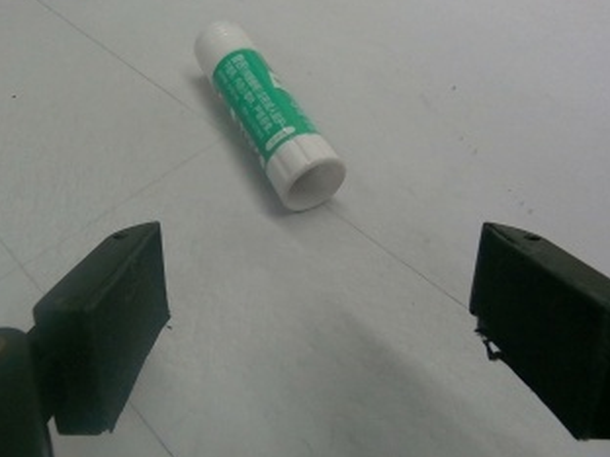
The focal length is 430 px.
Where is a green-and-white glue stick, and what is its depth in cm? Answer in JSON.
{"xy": [268, 108], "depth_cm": 15.7}
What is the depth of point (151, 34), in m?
0.227
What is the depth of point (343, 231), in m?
0.159
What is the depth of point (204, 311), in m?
0.138
